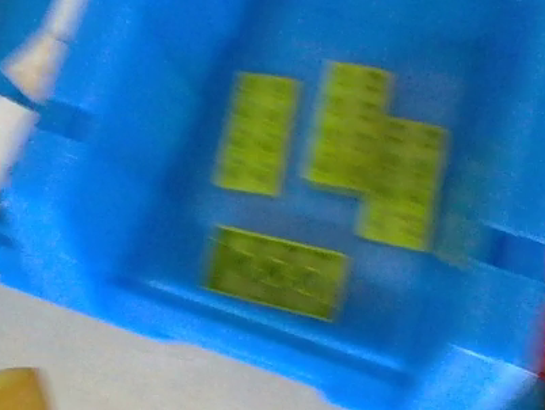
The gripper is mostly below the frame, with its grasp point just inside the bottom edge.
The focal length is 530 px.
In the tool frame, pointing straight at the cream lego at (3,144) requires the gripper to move down.
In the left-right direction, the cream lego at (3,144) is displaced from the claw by 15.0 cm to the left.
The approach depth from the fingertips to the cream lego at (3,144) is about 18.9 cm.
